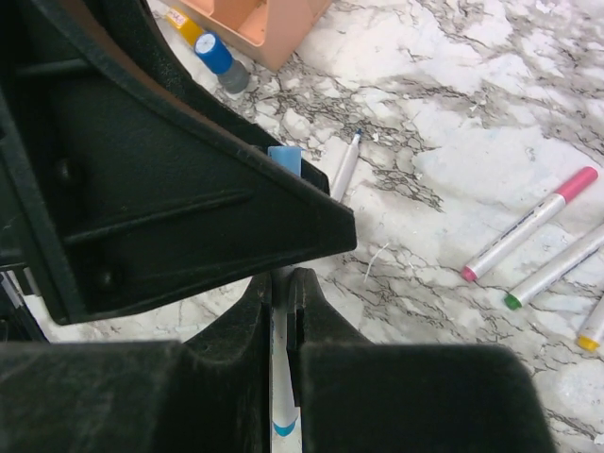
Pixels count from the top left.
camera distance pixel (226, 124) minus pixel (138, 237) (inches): 2.0
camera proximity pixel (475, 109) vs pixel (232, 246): pixel (232, 246)
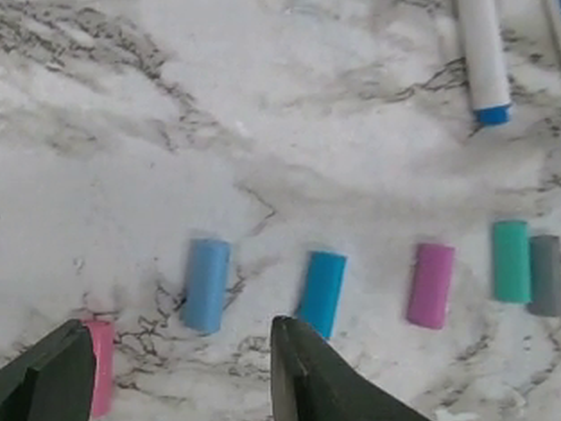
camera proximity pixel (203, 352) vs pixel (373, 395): pixel (373, 395)
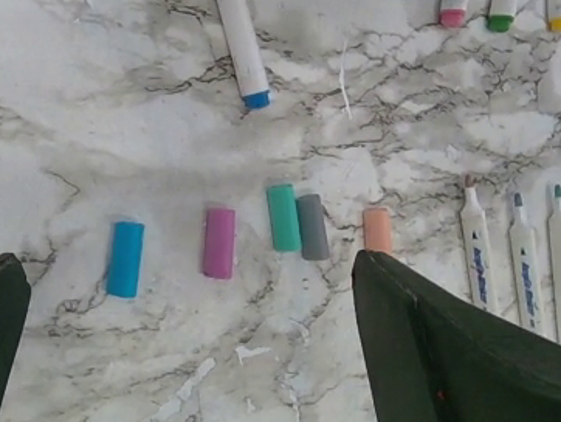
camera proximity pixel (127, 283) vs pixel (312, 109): pixel (127, 283)
